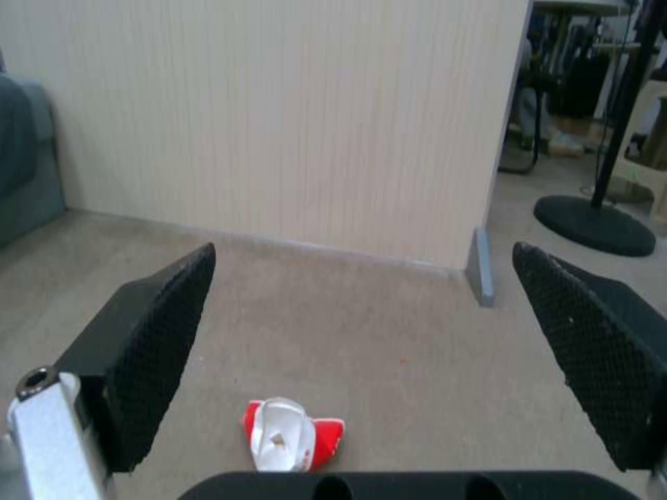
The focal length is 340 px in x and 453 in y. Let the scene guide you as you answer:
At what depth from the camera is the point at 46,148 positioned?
0.972 metres

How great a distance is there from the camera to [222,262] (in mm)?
929

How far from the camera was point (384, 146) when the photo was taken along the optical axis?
2.951ft

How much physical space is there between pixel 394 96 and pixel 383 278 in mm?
360

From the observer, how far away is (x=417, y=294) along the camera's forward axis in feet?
2.975

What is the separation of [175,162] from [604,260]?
1438mm

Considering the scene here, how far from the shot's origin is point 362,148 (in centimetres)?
90.9

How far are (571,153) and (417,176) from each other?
2237 mm

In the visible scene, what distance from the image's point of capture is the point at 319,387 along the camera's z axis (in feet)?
2.074

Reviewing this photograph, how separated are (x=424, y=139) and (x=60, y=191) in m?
1.102

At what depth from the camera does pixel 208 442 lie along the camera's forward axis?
0.527m

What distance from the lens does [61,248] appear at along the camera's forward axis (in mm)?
915

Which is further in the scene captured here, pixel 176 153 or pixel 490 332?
pixel 176 153

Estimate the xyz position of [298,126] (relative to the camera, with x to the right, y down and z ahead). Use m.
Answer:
(-0.098, -0.251, 0.910)

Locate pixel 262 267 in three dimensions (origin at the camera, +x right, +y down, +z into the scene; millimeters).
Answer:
(-197, 34, 925)

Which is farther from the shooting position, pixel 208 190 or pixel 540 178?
pixel 540 178

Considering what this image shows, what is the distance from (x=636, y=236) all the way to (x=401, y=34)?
117.1cm

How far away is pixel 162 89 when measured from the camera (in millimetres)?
921

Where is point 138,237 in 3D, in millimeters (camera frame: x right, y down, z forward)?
(-579, -29, 1000)

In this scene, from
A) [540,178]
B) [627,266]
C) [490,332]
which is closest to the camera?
[490,332]

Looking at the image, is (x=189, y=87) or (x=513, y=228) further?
(x=513, y=228)

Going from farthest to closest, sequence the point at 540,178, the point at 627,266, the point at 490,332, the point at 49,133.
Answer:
1. the point at 540,178
2. the point at 627,266
3. the point at 49,133
4. the point at 490,332

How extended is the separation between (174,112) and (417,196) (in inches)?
27.51
